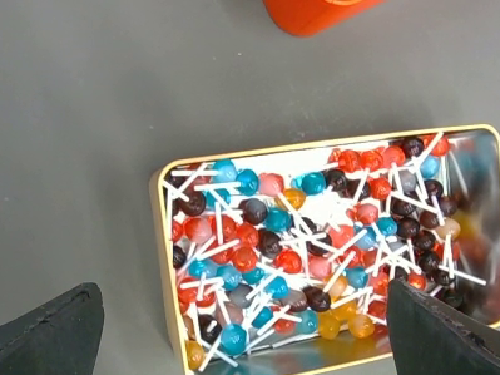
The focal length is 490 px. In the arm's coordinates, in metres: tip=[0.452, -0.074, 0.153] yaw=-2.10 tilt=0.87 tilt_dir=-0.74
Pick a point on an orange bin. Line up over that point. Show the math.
Orange bin: pixel (306, 1)
Where the gripper would land: (191, 262)
Offset right in the picture ≈ 0.055 m
Offset up in the picture ≈ 0.132 m
Picture right, in the arm's axes = (cos(yaw), sin(yaw)) = (cos(-2.10), sin(-2.10)) = (-0.505, -0.863)
Picture up, in the arm's axes = (-sin(yaw), cos(yaw)) = (0.863, -0.505)
Move = offset right · picture right + offset up · picture up = 0.055 · (-0.505, -0.863) + 0.132 · (0.863, -0.505) = (0.086, -0.114) m
New position = tip + move = (0.452, -0.074) + (0.086, -0.114) = (0.538, -0.188) m
Length of the move = √(0.086² + (-0.114)²) = 0.143 m
Already lined up (within 0.02 m)? 0.143 ≥ 0.02, so no
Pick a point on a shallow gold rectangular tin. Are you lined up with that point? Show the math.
Shallow gold rectangular tin: pixel (476, 148)
Where the gripper would land: (191, 262)
Offset right in the picture ≈ 0.164 m
Offset up in the picture ≈ 0.064 m
Picture right, in the arm's axes = (cos(yaw), sin(yaw)) = (cos(-2.10), sin(-2.10)) = (-0.505, -0.863)
Picture up, in the arm's axes = (-sin(yaw), cos(yaw)) = (0.863, -0.505)
Move = offset right · picture right + offset up · picture up = 0.164 · (-0.505, -0.863) + 0.064 · (0.863, -0.505) = (-0.028, -0.174) m
New position = tip + move = (0.452, -0.074) + (-0.028, -0.174) = (0.424, -0.248) m
Length of the move = √((-0.028)² + (-0.174)²) = 0.176 m
Lined up (within 0.02 m)? 0.176 ≥ 0.02, so no
